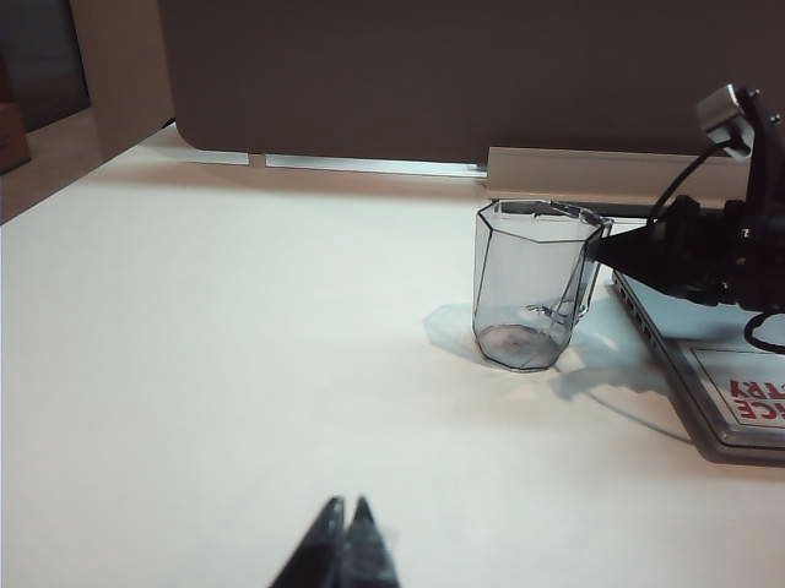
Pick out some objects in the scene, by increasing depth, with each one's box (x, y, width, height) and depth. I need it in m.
1. gray laptop: [613, 272, 172, 194], 0.345 m
2. brown cardboard box: [0, 102, 31, 73], 1.689 m

